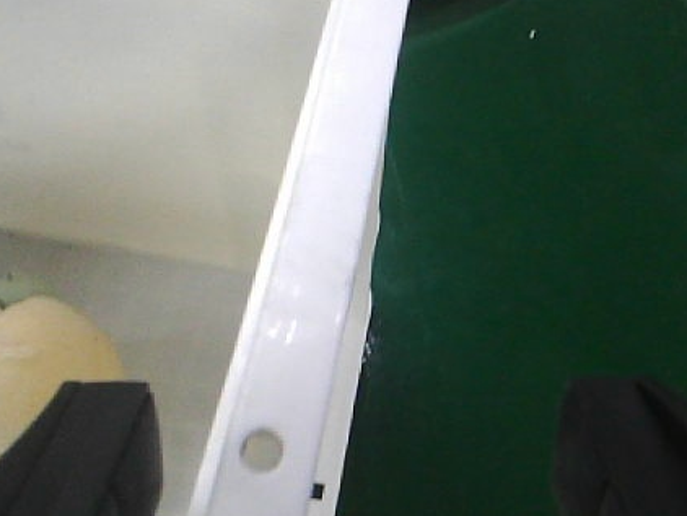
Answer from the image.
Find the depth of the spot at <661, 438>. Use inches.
Approx. 3.9 inches
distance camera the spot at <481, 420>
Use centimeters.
Approx. 37.1 centimeters
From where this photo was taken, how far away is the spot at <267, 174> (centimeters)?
Approx. 29.6 centimeters
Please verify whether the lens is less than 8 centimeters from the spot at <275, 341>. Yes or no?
No
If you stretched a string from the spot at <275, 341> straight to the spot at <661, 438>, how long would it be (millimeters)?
Approx. 58 millimeters
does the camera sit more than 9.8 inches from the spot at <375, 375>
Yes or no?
Yes
